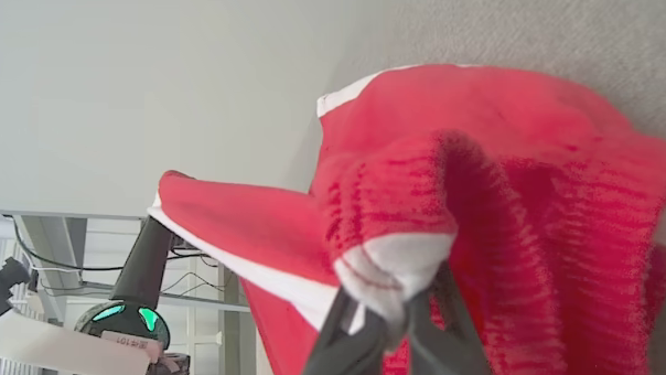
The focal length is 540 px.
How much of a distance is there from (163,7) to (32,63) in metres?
0.234

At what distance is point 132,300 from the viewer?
35.1 centimetres

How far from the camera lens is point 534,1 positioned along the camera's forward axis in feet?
0.615

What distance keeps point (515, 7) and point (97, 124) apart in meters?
0.886

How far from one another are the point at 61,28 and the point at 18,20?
1.99 inches

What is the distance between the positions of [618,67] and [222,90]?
80.2 cm

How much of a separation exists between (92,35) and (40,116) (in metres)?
0.232

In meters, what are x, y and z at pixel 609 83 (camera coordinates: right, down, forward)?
(0.077, -0.029, 0.146)

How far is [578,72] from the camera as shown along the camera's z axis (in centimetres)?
15.9

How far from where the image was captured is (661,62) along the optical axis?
0.421ft

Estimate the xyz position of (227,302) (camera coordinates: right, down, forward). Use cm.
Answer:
(-33.8, 37.3, 177.6)

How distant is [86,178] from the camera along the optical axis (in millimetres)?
1065

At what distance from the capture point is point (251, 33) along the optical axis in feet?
2.577

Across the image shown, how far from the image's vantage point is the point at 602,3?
152 millimetres

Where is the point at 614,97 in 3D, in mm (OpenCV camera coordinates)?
(78, -25, 143)

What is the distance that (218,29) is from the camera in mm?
777

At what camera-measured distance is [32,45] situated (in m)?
0.797
